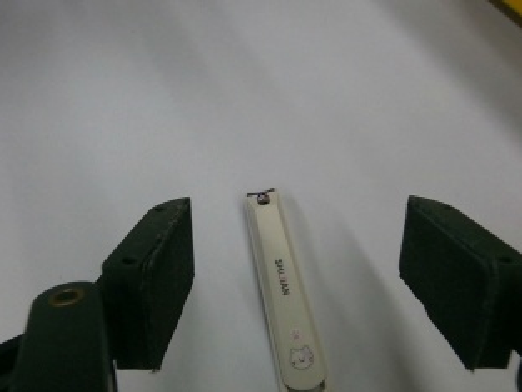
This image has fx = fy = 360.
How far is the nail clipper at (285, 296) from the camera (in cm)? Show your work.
Actual span ≈ 1.4 cm
Opposite edges: (263, 301), (305, 293)
Span in the image = √((305 − 263)² + (301 − 293)²) = 43 px
Distance = focal length × actual span ÷ span in the image = 360 × 1.4 ÷ 43 = 11.7 cm
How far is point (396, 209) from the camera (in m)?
0.138
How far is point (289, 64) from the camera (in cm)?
17.3
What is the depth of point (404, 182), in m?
0.143
